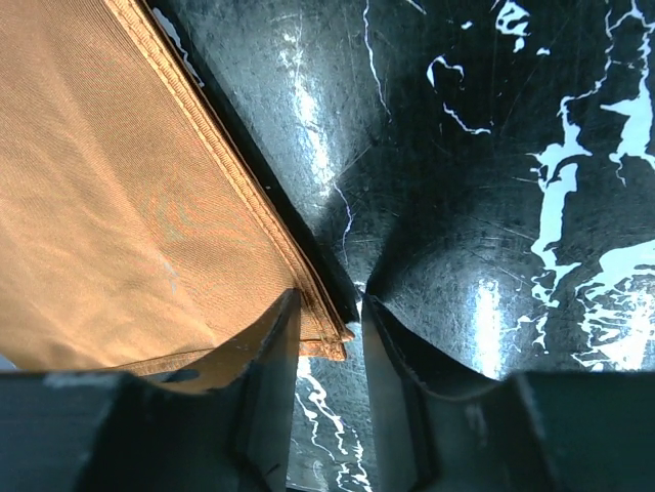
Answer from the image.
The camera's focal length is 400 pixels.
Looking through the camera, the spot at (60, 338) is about 0.236 m away.
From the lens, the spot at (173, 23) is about 0.106 m away.
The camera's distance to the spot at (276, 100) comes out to 0.112 m.
